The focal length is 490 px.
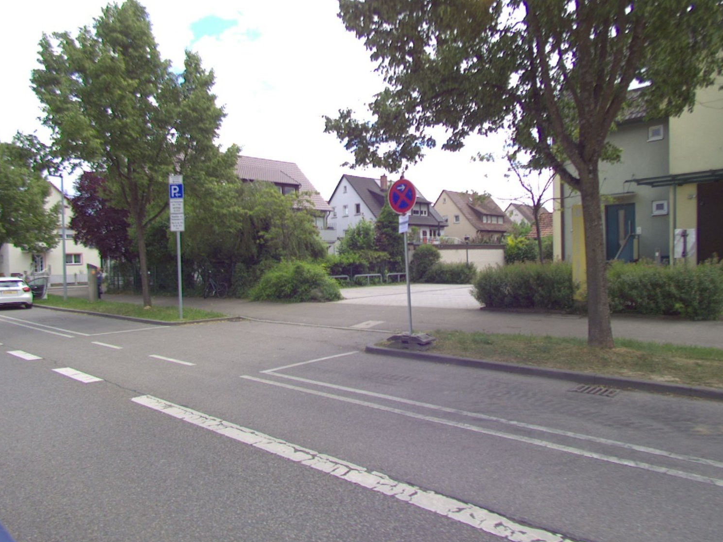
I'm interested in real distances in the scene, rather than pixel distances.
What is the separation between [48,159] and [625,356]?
1510 centimetres

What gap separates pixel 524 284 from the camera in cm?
1196

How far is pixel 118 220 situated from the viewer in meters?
26.7

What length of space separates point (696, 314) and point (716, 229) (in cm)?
787

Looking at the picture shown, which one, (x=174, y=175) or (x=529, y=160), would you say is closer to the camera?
(x=529, y=160)

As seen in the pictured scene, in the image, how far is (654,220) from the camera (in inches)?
708

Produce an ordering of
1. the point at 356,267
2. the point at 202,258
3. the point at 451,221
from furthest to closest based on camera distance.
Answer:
1. the point at 451,221
2. the point at 356,267
3. the point at 202,258

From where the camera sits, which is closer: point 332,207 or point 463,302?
point 463,302

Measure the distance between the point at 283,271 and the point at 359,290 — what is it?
5.50 metres

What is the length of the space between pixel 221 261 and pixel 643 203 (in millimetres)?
17648

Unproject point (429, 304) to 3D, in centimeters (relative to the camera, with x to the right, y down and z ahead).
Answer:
(206, 99, 1480)

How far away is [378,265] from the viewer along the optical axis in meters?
27.6

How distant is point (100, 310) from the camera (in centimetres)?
1856

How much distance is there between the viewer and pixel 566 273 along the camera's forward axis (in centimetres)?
1171

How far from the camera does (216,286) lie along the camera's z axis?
816 inches

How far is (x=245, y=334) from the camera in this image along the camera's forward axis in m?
11.6

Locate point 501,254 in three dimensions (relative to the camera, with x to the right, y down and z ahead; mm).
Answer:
(10200, -1191, 35505)

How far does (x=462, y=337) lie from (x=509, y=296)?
370cm

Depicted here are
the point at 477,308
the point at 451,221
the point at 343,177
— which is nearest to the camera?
the point at 477,308

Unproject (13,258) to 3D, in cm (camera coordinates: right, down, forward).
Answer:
(-3667, -127, 5112)

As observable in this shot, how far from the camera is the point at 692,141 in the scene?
1607 centimetres

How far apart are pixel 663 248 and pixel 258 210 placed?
14963 millimetres

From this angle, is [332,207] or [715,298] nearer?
[715,298]
